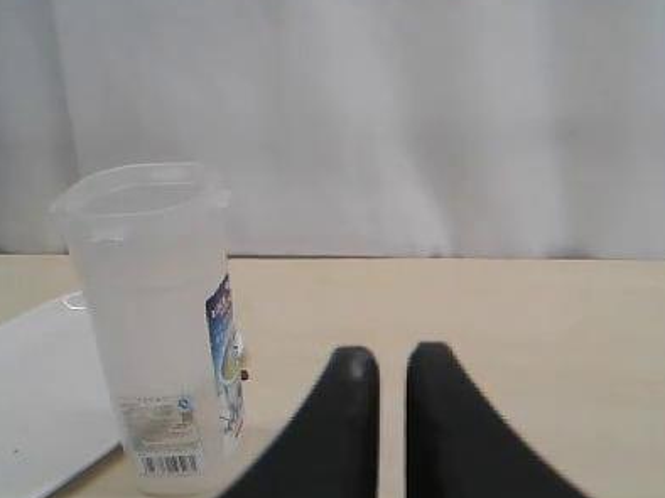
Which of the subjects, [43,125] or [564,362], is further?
[43,125]

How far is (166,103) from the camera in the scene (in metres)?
0.707

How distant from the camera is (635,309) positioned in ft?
1.964

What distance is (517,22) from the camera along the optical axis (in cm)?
62.2

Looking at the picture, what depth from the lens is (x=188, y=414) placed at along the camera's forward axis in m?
0.432

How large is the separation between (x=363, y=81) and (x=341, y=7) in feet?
0.199

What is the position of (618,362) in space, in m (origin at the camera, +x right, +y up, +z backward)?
(0.186, -0.073, -0.539)

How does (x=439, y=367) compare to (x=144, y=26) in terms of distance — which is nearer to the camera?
(x=439, y=367)

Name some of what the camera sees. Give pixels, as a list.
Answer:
- clear container (147, 324)

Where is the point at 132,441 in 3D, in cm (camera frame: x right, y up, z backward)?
(-10.4, -10.0, -44.5)

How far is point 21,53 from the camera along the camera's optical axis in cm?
71.3

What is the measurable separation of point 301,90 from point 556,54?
0.204 m

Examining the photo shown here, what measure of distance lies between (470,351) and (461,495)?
0.500 meters

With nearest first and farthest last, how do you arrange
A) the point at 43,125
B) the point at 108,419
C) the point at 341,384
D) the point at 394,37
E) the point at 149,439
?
1. the point at 341,384
2. the point at 149,439
3. the point at 108,419
4. the point at 394,37
5. the point at 43,125

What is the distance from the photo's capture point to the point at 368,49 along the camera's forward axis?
0.654m

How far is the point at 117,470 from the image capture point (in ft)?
1.614

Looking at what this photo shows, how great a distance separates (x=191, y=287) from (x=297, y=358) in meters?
0.192

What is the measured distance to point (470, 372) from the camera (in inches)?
21.51
